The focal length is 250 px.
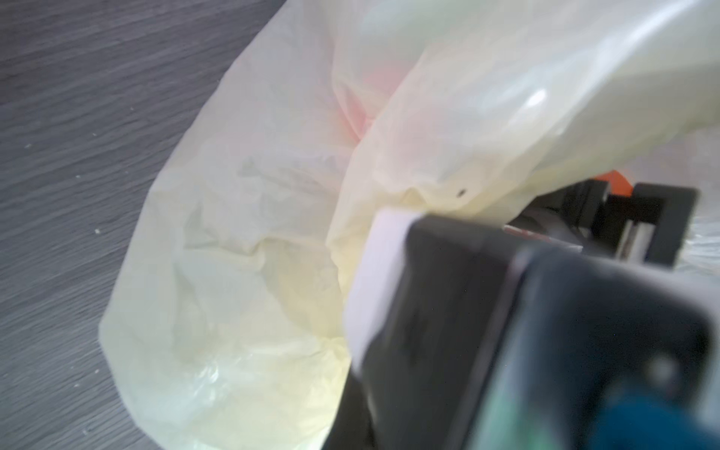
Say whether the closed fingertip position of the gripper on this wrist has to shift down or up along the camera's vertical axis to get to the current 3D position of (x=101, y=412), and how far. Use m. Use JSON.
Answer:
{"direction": "down", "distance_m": 0.055}

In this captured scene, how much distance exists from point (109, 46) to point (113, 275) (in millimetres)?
111

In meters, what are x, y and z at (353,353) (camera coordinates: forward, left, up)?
(0.076, 0.004, -0.039)

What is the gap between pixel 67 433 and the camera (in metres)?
0.141

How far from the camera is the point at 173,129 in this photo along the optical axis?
0.138 meters

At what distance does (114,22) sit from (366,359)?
19.0 cm

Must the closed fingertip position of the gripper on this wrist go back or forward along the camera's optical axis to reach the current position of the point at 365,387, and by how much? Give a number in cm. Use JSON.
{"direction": "back", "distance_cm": 3.1}

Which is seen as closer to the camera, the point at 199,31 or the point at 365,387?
the point at 365,387

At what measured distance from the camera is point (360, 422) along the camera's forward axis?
61 millimetres

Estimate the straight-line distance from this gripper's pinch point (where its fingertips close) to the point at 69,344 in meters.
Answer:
0.166

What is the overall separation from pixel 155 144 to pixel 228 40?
0.221 feet

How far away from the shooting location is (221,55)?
140 mm

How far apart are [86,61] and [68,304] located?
0.118 meters

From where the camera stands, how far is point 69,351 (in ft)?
0.448

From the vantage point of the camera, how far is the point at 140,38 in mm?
131

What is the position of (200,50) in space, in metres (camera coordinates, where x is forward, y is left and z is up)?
(0.138, 0.091, 0.086)

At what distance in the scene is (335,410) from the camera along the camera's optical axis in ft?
0.504

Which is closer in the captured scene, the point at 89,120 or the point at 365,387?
the point at 365,387

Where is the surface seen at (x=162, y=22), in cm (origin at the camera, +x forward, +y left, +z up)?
(13.2, 10.7, 9.6)

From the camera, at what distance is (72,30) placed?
0.122 m

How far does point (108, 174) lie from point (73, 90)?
0.040 m

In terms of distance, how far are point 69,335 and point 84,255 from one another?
1.65 inches

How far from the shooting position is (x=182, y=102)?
138mm

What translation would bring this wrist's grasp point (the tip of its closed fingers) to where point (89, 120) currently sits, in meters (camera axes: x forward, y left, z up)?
(0.033, 0.141, 0.096)

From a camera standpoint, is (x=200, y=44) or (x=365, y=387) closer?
(x=365, y=387)
